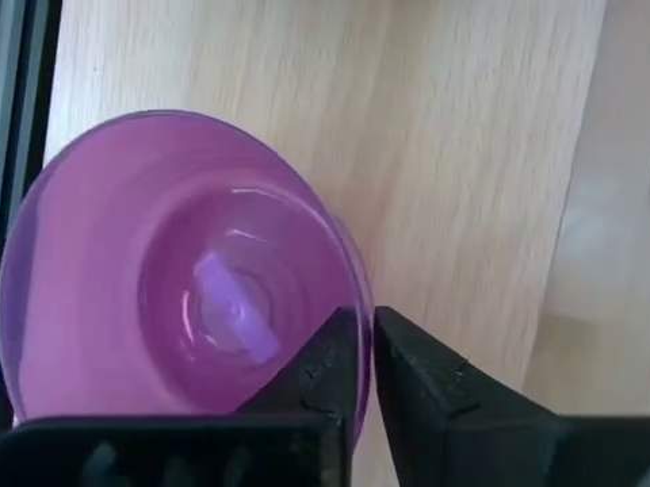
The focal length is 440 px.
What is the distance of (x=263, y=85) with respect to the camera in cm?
17.0

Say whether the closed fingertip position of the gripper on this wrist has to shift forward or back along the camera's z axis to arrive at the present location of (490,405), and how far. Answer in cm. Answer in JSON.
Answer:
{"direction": "back", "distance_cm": 4.9}

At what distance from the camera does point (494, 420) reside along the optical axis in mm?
56

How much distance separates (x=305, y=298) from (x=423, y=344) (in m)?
0.07

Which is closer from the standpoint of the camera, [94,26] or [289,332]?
[289,332]

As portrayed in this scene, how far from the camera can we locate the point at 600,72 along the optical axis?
18.0 cm

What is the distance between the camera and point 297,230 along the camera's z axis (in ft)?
0.48

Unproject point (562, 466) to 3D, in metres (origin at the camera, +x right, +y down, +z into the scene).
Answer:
(0.020, 0.018, 0.036)

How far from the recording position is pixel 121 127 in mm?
118

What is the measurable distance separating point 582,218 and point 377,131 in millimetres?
99

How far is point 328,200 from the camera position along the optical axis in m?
0.17

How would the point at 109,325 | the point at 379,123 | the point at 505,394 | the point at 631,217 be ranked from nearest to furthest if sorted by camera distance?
1. the point at 505,394
2. the point at 109,325
3. the point at 379,123
4. the point at 631,217

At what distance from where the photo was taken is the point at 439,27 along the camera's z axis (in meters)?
0.15

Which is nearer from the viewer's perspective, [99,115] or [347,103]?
[347,103]

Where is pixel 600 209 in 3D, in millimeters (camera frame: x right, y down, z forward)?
(117, -15, 185)

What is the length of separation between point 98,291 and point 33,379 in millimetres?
30

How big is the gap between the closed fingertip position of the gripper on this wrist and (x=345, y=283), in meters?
0.04

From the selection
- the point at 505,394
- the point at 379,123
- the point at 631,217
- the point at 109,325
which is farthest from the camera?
the point at 631,217

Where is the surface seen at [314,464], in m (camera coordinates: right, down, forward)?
(-0.001, 0.018, 0.036)

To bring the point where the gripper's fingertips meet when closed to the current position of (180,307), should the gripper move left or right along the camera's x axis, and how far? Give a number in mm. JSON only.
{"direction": "left", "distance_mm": 60}

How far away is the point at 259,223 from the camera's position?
5.75 inches

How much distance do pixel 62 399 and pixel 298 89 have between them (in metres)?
0.13

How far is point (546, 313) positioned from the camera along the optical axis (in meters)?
0.19

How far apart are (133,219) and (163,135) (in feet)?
0.10

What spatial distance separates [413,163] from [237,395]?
102 mm

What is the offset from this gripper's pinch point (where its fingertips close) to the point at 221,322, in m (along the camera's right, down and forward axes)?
(-0.046, 0.007, 0.040)

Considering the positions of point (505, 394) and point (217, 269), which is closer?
point (505, 394)
